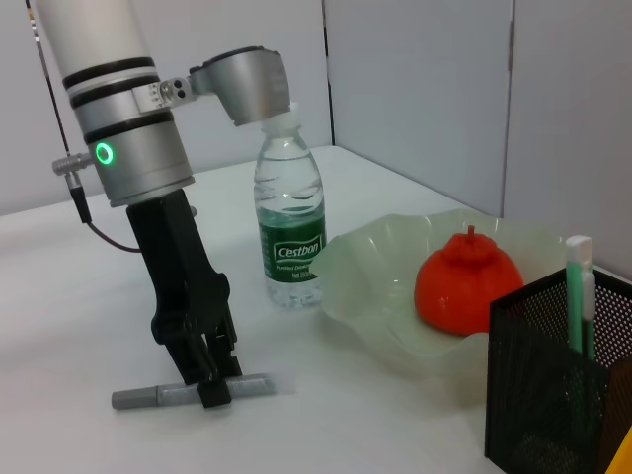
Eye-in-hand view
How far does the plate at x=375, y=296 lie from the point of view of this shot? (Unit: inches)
Depth: 21.0 in.
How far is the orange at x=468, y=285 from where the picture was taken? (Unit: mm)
Roughly 464 mm from the viewpoint.
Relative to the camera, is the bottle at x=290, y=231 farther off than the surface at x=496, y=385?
Yes.
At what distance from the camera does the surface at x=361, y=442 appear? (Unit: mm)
Maybe 385 mm.
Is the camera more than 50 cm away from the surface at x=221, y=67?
No.
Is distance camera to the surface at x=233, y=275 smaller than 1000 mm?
Yes.
